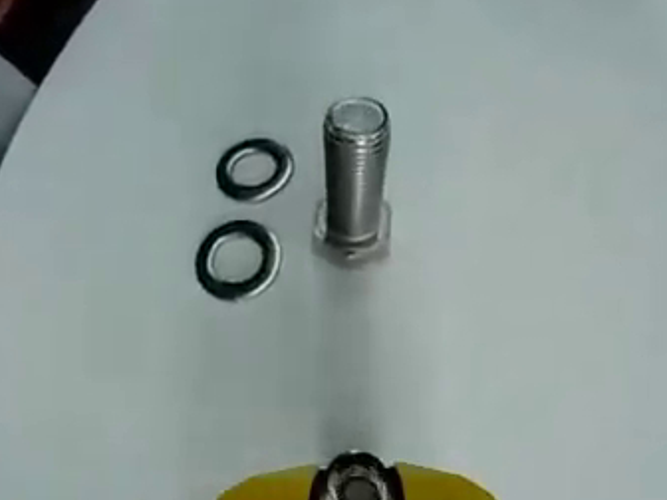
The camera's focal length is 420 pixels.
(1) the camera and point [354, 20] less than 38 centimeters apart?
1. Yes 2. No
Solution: 1
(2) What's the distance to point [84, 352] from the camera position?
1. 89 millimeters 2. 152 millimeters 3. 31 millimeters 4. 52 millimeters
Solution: 2
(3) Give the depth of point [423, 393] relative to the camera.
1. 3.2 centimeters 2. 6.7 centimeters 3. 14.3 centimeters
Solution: 3
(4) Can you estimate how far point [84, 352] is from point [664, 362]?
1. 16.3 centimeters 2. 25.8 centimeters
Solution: 2
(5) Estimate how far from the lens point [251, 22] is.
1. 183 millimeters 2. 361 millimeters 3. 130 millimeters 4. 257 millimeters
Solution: 4
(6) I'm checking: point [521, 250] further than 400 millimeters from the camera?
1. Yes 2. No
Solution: 2
